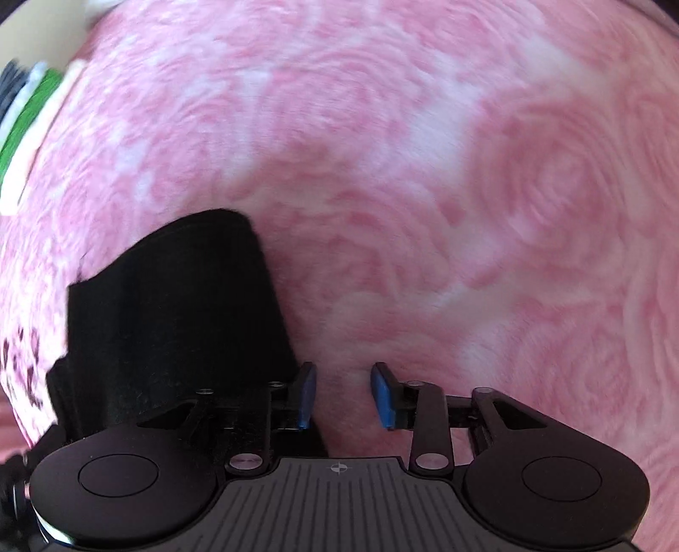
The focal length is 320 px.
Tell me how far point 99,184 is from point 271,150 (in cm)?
22.8

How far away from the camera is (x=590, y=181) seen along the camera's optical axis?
14.9 centimetres

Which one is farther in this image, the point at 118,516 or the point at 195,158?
the point at 195,158

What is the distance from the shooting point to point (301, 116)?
201mm

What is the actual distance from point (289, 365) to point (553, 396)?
15.3 cm

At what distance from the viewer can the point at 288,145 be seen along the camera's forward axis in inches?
7.95

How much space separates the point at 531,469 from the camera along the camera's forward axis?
5.0 centimetres

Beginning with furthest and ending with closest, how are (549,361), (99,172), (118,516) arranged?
1. (99,172)
2. (549,361)
3. (118,516)

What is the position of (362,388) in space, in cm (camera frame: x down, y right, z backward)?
(5.2, 1.3, -17.6)

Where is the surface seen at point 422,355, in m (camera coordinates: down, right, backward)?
(0.032, 0.046, -0.170)

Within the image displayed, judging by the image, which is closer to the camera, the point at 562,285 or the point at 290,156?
the point at 562,285

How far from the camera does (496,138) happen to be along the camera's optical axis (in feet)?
0.547

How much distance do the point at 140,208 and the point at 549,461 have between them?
31.0 centimetres

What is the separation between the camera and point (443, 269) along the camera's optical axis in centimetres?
17.2

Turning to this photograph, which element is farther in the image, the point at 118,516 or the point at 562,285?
the point at 562,285

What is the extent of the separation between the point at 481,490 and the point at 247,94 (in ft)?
0.931

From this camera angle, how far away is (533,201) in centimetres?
16.0

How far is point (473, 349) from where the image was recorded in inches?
6.45

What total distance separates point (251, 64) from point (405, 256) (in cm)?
22.2

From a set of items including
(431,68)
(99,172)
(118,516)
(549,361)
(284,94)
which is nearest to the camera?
(118,516)

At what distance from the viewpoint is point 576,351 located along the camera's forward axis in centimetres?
14.7

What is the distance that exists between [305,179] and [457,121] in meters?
0.108

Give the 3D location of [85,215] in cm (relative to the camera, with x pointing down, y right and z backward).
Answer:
(-9.0, -28.3, -26.2)
